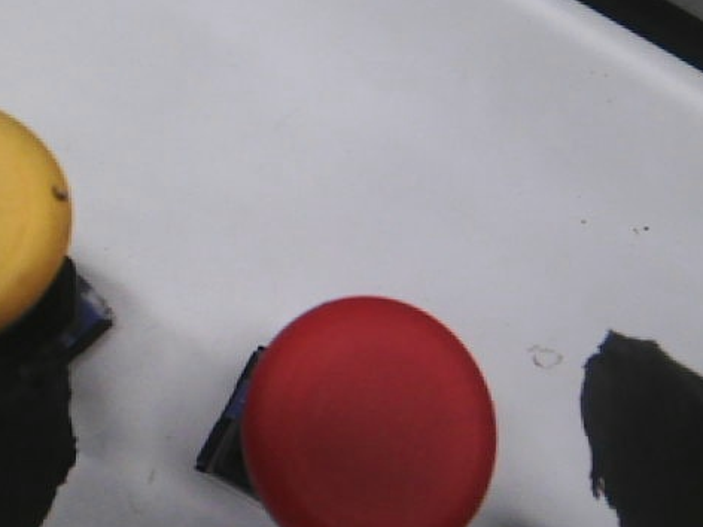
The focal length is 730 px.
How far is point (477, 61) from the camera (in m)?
0.221
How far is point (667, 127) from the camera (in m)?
0.229
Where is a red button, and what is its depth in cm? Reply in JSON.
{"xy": [368, 425], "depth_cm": 10.4}
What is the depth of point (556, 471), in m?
0.186
